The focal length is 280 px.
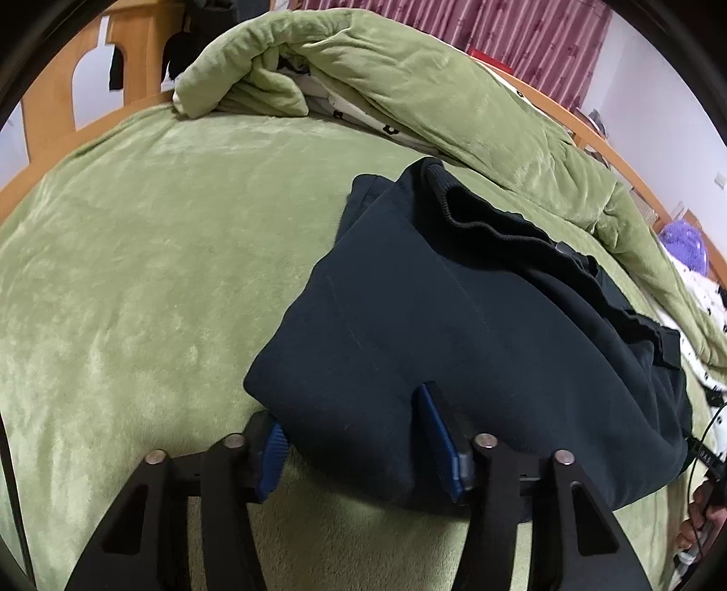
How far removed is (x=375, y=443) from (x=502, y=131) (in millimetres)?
546

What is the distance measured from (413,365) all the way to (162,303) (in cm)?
14.7

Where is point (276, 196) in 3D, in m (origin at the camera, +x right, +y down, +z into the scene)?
(-0.073, -0.106, 0.224)

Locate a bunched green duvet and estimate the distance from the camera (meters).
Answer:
(409, 91), 0.344 meters

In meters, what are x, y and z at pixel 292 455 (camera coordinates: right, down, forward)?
(-0.029, 0.061, 0.110)

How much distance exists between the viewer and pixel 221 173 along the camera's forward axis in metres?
0.236

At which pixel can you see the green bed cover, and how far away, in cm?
(136,272), 14.5 cm

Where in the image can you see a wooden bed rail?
(54, 113)

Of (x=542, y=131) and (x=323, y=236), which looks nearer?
(x=323, y=236)

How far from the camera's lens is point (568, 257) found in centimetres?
15.6

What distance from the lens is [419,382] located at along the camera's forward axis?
0.121 m

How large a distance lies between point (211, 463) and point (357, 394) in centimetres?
6.3

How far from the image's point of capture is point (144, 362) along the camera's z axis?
115 millimetres

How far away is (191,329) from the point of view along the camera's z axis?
0.134m

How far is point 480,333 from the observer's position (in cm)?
13.7

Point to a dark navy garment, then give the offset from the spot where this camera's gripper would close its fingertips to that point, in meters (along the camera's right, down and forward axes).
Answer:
(454, 318), offset (0.050, -0.034, 0.010)

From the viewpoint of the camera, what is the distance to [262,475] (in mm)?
67

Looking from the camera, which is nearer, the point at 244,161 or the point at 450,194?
the point at 450,194

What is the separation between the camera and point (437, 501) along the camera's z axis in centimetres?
9.9

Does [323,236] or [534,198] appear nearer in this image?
[323,236]

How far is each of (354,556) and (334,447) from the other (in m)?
0.054
